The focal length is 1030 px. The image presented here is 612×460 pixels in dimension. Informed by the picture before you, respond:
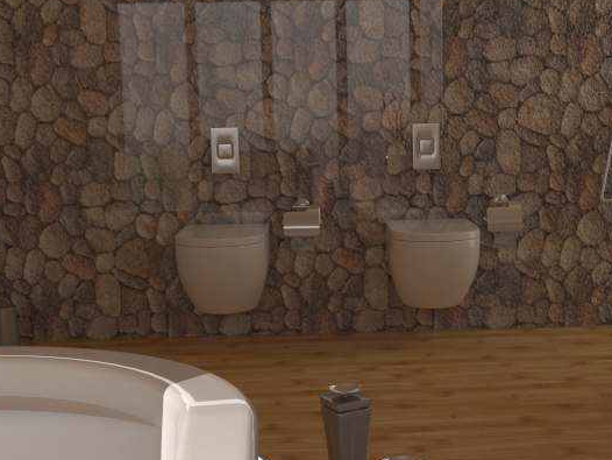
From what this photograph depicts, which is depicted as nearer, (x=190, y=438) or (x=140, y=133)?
(x=190, y=438)

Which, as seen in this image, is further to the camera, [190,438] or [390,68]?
[390,68]

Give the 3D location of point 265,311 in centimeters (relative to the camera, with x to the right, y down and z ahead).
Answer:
(-18, 37, 463)

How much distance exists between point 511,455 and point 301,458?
62 cm

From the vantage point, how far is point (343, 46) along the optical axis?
4482 mm

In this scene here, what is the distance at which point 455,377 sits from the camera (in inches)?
151

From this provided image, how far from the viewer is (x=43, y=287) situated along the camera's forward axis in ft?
15.2

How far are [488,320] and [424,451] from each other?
5.43ft

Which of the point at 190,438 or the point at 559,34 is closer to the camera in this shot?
the point at 190,438

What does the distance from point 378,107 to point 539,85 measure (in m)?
0.71

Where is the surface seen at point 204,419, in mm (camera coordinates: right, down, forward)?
(-114, 214, 1166)

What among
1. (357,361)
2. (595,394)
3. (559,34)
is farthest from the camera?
(559,34)

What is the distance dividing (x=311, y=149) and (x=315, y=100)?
21cm

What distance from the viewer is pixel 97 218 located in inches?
181

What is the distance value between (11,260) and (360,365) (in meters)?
1.65

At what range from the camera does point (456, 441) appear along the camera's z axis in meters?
3.13

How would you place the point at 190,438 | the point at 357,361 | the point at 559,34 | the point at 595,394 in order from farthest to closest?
the point at 559,34, the point at 357,361, the point at 595,394, the point at 190,438

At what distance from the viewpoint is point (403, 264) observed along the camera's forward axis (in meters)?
4.17

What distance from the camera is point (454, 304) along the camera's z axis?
430 cm

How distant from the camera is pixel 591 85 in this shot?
14.7 feet

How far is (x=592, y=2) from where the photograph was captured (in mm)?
4443

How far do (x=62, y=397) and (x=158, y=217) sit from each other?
318 centimetres

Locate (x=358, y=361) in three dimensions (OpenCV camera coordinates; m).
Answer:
(0.21, 0.53, 4.14)
